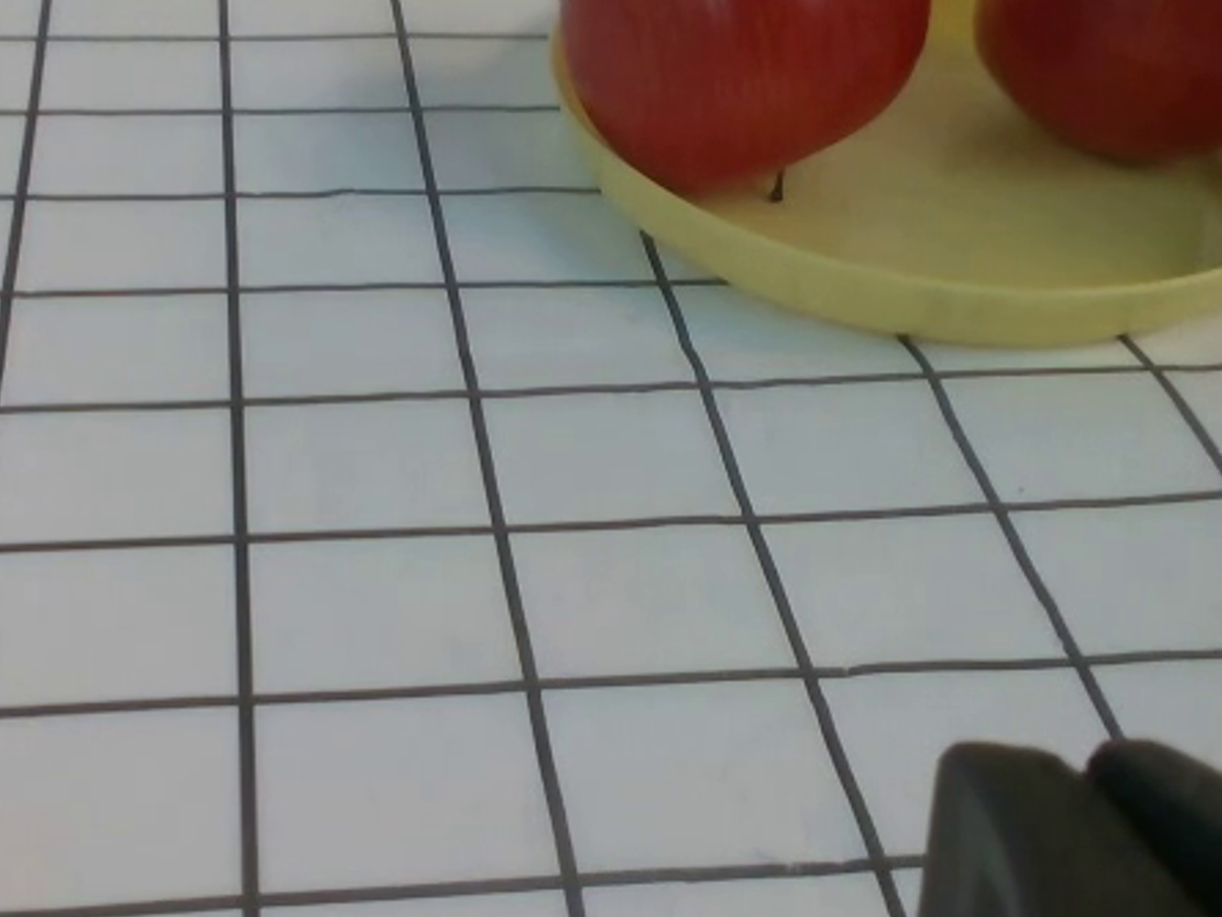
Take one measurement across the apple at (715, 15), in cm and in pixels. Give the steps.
Real size ≈ 7.8 cm
Edge pixels: (561, 15), (926, 15)
Size in pixels = 926 - 561 = 365 px
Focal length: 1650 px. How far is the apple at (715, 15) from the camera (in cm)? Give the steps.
Depth = focal length * real size / size in pixels = 1650 * 7.8 / 365 = 35.3 cm
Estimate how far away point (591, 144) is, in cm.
37.3
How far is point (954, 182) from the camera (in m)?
0.398
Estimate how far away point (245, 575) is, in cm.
29.6
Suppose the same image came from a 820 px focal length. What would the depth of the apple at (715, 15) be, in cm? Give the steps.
Depth = focal length * real size / size in pixels = 820 * 7.8 / 365 = 17.5 cm
